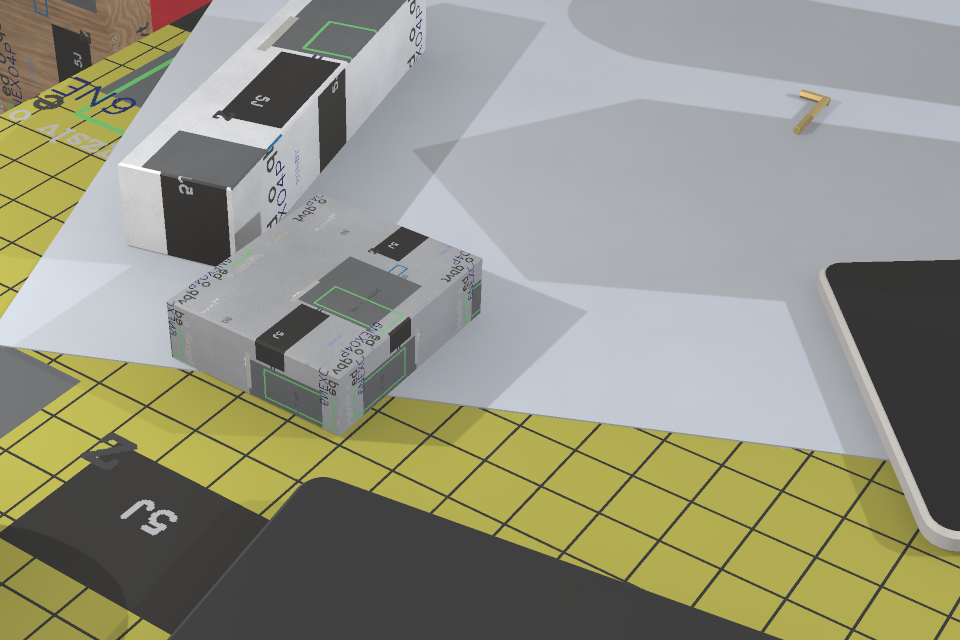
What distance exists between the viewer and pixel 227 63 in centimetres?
67.4

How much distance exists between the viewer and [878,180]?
688 millimetres

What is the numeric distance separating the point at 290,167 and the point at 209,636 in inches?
9.22

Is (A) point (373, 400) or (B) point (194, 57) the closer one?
(A) point (373, 400)

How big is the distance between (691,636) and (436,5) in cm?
41.9

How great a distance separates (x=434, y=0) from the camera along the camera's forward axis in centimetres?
80.8

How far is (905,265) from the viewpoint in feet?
2.05

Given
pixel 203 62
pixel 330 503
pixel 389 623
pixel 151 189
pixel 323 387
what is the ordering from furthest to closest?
pixel 203 62 > pixel 151 189 > pixel 323 387 > pixel 330 503 > pixel 389 623

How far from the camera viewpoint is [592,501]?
52.9 cm

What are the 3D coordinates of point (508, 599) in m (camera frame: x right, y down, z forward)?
(0.008, 0.079, 0.477)

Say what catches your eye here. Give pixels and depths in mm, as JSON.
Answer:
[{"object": "box", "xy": [326, 311], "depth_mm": 561}]

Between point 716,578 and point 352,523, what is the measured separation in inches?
4.31

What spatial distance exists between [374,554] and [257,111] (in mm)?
220

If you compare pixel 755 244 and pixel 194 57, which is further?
pixel 194 57

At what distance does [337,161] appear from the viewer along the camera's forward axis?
68.6cm

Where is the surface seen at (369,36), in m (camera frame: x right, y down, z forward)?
(-0.046, -0.117, 0.697)

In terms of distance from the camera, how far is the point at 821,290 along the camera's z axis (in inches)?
24.27

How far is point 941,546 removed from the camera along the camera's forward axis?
1.684 feet
